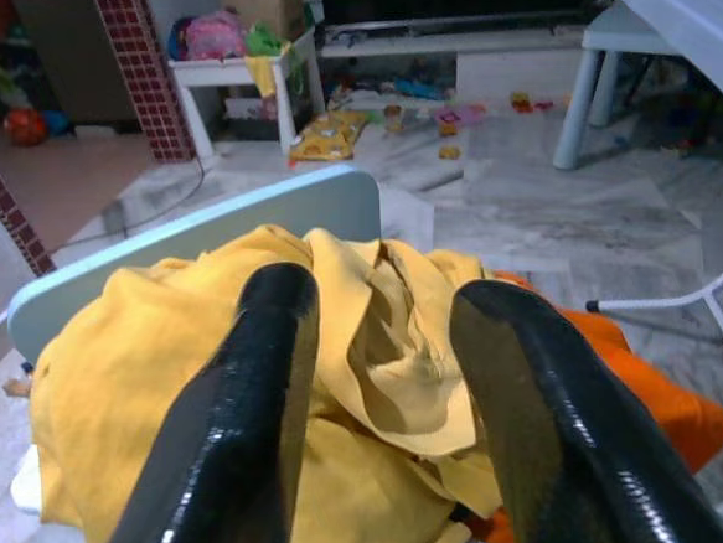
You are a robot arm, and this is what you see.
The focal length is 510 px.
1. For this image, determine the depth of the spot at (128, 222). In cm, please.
153.7 centimeters.
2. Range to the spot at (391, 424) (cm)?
23.7 centimeters.
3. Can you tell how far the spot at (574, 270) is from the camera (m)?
1.259 meters.
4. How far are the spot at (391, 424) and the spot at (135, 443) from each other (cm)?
11.4 centimeters.
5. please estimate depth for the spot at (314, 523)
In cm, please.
21.8 centimeters.
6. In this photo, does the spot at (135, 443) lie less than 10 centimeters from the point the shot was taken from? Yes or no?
No.
